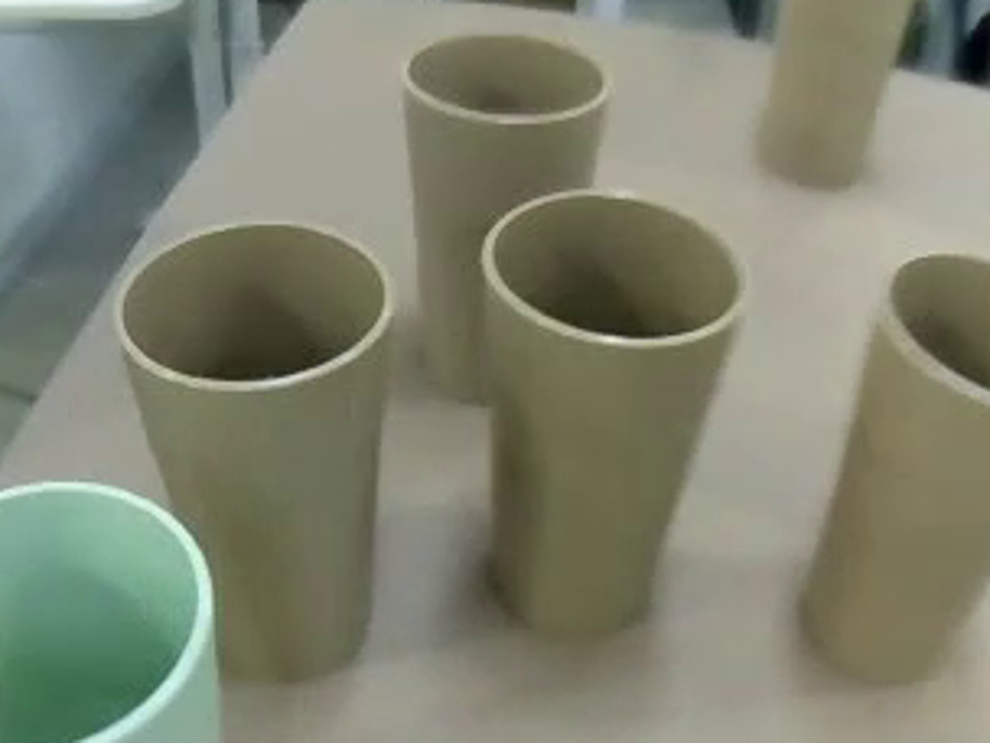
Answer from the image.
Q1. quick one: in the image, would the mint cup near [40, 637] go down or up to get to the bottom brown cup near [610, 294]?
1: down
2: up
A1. 2

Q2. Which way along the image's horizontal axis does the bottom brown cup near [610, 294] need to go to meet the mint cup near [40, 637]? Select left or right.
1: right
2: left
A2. 2

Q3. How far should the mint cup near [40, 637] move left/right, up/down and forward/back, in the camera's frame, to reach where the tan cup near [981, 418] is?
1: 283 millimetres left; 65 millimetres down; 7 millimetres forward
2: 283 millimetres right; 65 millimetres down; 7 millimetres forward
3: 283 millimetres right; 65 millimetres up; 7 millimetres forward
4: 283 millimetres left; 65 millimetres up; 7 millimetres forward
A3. 3

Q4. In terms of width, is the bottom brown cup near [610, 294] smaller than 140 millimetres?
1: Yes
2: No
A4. 1

